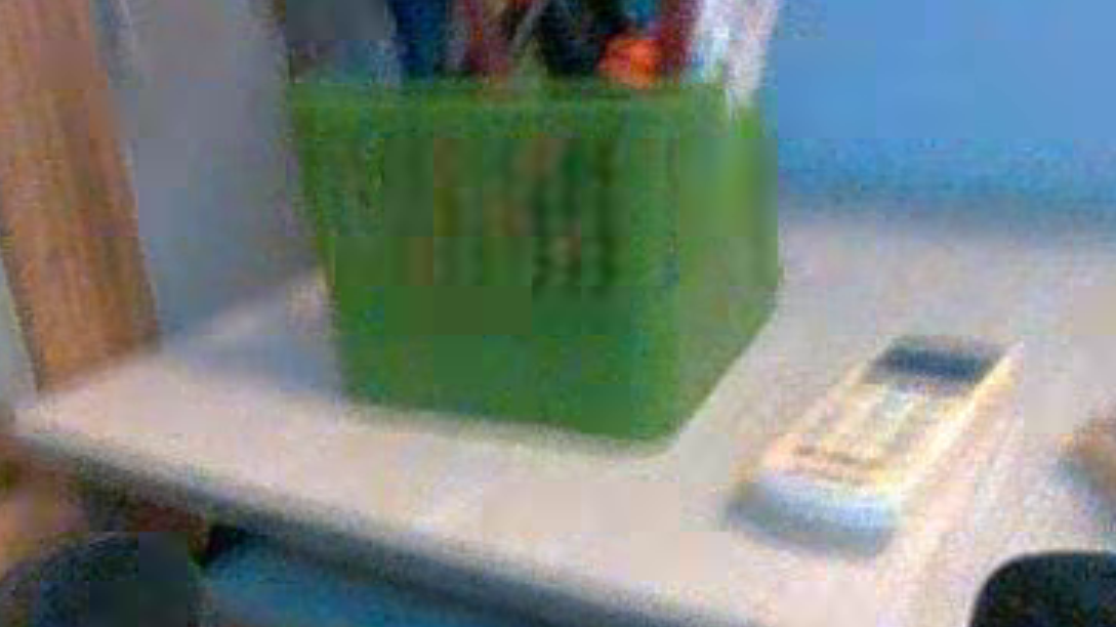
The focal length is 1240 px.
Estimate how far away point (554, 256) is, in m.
0.417
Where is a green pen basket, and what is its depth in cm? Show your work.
Pixel: (527, 238)
Edge pixels: (529, 421), (535, 80)
Apparent size = sqrt((535 - 529)^2 + (421 - 80)^2) = 341 px
True size: about 11.8 cm
Distance = focal length * true size / apparent size = 1240 * 11.8 / 341 = 42.9 cm
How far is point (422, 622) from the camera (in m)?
0.449
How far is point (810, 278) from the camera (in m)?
0.551
